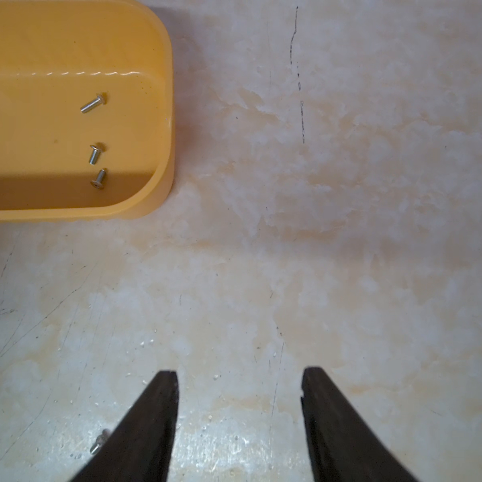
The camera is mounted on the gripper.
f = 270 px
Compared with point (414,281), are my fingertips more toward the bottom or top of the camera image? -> bottom
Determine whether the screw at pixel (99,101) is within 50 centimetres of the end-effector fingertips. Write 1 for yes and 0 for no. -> 1
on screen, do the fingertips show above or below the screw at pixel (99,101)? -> below
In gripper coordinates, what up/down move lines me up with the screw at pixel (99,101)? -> up by 8.1 centimetres
